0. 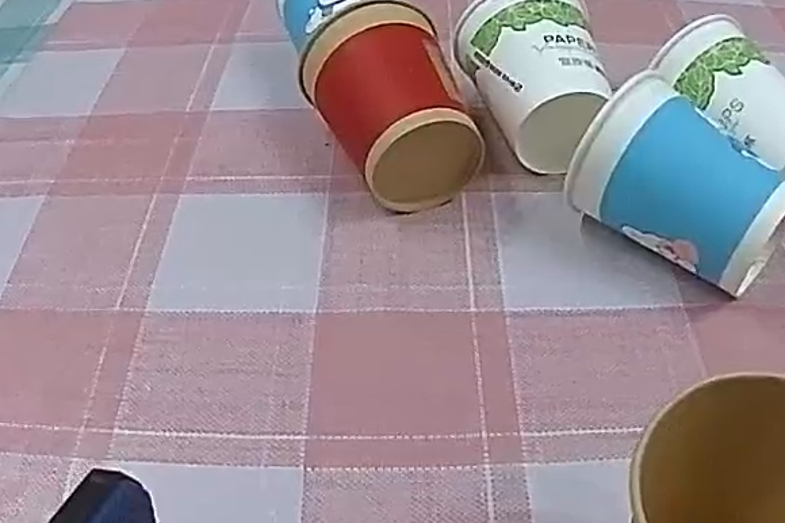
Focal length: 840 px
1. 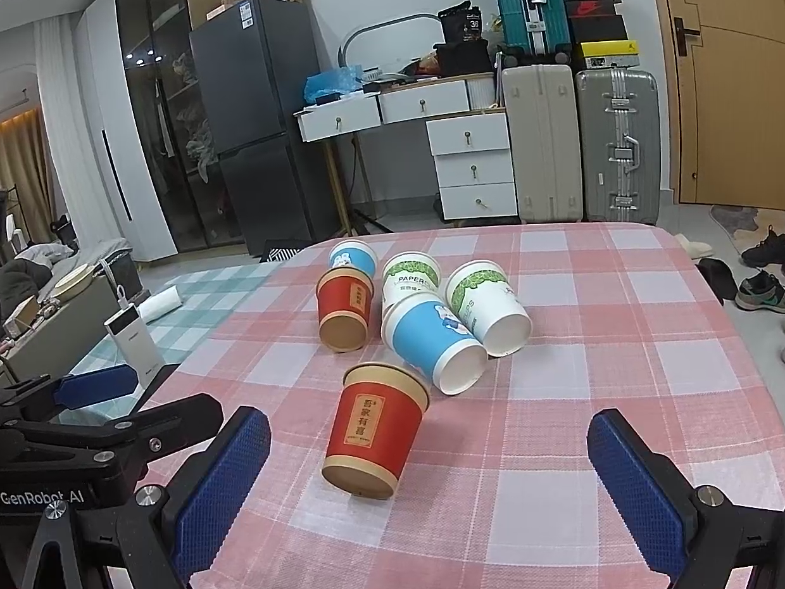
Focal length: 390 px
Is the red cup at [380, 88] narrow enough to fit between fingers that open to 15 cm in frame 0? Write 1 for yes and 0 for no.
1
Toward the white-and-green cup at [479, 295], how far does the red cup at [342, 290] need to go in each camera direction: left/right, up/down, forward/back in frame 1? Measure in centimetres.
15.0 right, 0.8 down, 6.4 back
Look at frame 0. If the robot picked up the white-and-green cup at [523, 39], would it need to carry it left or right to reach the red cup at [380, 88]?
left
